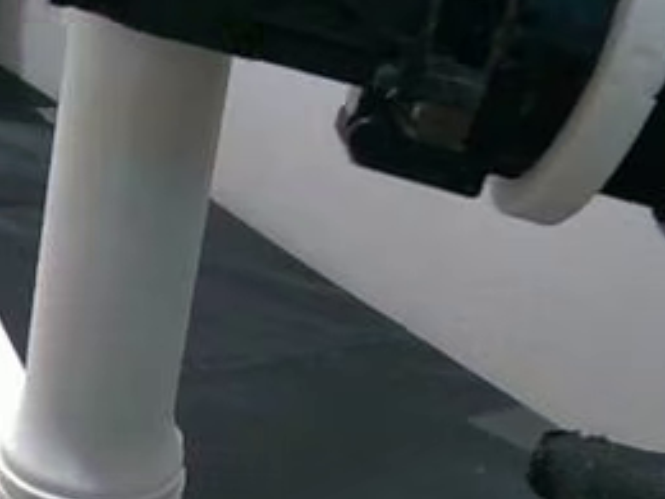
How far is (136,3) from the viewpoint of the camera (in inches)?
7.04

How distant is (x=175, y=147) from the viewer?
21.6 centimetres

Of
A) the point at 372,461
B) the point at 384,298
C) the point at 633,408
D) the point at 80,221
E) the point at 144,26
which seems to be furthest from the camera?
the point at 384,298

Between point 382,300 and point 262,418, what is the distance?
0.563ft

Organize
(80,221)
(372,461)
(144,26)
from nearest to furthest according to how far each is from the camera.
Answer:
(144,26) → (80,221) → (372,461)

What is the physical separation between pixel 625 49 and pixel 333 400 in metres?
0.270

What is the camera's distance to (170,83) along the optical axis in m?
0.209

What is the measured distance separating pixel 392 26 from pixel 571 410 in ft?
1.095

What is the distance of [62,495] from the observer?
9.14 inches

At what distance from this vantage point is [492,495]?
1.265 feet

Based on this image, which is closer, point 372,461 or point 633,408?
point 372,461

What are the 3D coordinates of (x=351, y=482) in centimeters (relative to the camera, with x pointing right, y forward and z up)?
(0.7, 37.2, -8.3)

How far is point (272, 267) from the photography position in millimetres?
560

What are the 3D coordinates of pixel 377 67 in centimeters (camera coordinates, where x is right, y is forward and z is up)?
(0.7, 18.6, 3.0)

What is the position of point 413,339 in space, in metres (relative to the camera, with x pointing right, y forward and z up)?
(0.037, 0.510, -0.043)

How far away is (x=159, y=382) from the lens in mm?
238

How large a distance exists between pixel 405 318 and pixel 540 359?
0.081m

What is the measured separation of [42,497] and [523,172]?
0.127 m

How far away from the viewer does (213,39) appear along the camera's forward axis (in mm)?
184

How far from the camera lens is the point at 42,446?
231 millimetres

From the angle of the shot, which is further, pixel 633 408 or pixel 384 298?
pixel 384 298

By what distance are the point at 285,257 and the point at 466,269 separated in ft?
0.341
